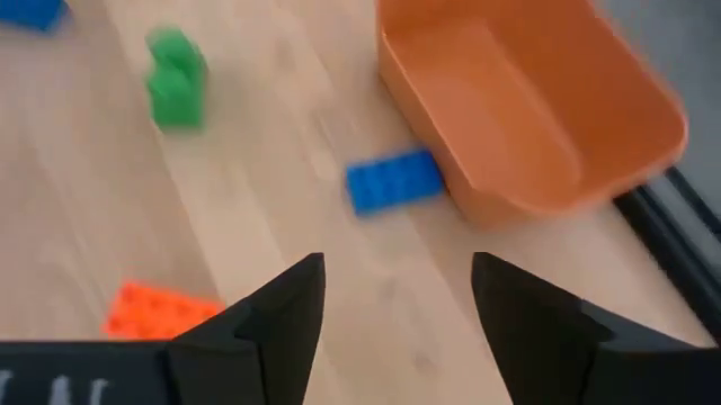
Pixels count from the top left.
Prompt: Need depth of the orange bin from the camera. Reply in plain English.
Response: The estimated depth of the orange bin from the camera is 30.3cm.

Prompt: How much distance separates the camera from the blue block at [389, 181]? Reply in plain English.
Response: The camera sees the blue block at [389, 181] at a depth of 24.9cm.

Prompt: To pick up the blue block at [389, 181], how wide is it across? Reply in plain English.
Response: The real width of the blue block at [389, 181] is roughly 3.3cm.

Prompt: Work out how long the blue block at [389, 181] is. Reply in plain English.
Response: End to end, the blue block at [389, 181] spans about 6.5cm.

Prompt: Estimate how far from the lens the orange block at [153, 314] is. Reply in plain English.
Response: The depth of the orange block at [153, 314] is 20.3cm.

